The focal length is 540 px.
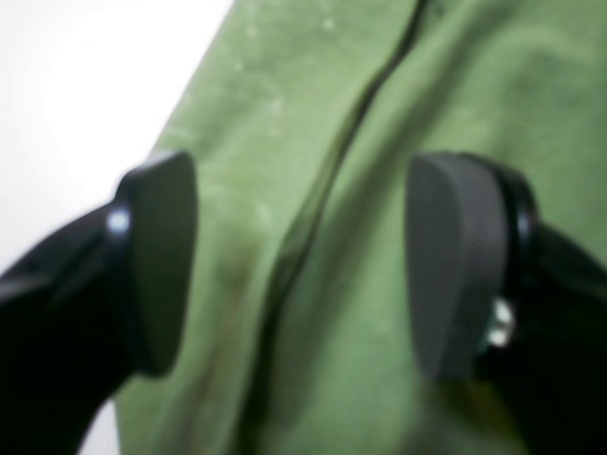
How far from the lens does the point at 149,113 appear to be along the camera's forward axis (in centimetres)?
21.1

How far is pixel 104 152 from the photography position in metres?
0.211

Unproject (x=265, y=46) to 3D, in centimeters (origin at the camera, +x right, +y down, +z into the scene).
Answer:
(-1.3, -6.3, 18.6)

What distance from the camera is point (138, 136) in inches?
8.28

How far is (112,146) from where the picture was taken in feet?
0.693

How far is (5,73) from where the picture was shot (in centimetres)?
22.1

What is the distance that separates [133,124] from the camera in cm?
21.2

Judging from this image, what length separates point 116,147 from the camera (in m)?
0.211

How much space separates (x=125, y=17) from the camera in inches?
8.68

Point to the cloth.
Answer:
[554, 58]
